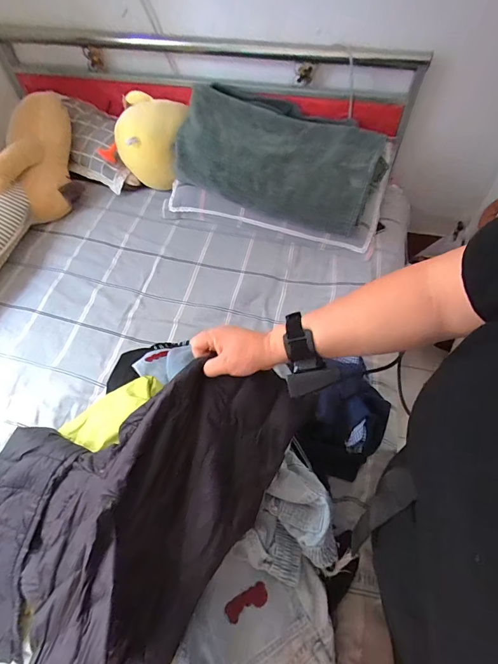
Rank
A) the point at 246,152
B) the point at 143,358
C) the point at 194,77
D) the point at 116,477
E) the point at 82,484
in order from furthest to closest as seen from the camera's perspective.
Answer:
1. the point at 194,77
2. the point at 246,152
3. the point at 143,358
4. the point at 82,484
5. the point at 116,477

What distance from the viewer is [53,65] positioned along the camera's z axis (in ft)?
4.25

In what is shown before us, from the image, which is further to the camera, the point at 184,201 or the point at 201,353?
the point at 184,201

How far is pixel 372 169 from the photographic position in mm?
1064

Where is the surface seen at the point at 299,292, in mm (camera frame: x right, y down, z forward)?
(148, -115, 1040)

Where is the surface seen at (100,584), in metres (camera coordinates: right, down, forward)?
(-0.160, 0.273, 0.381)

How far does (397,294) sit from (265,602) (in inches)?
18.03

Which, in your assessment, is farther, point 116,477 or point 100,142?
point 100,142

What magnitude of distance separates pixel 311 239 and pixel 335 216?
0.10 meters

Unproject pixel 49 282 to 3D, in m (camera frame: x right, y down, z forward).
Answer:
(-0.598, -0.150, 1.064)

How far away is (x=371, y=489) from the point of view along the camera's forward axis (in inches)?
28.87

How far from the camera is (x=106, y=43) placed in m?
1.19

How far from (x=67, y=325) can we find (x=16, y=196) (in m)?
0.46

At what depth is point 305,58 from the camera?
1.13 metres

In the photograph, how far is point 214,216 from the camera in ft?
3.91

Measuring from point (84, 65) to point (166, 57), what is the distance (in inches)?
12.42

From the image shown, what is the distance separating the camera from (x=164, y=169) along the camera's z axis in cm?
119.5

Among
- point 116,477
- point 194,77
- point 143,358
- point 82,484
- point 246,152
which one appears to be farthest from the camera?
point 194,77

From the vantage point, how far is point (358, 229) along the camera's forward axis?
109.0 cm

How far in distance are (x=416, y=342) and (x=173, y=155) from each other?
1.06 m

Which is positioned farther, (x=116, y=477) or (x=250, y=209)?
(x=250, y=209)

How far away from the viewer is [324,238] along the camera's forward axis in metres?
1.10

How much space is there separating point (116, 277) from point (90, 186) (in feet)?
1.38
